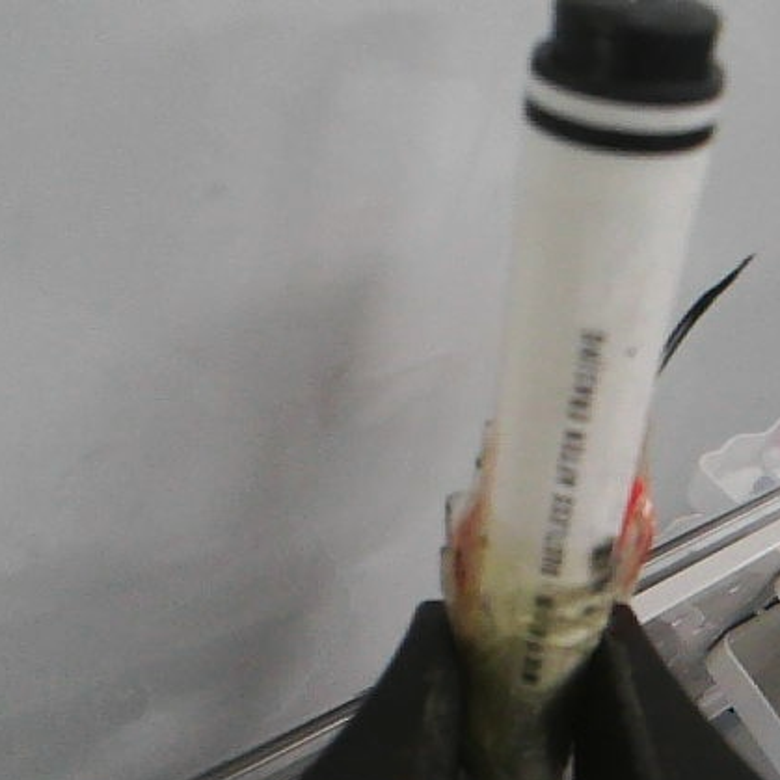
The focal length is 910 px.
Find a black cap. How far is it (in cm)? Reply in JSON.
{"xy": [645, 51], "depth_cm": 6.8}
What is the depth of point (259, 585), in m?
0.151
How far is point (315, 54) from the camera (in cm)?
8.4
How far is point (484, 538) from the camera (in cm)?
9.6
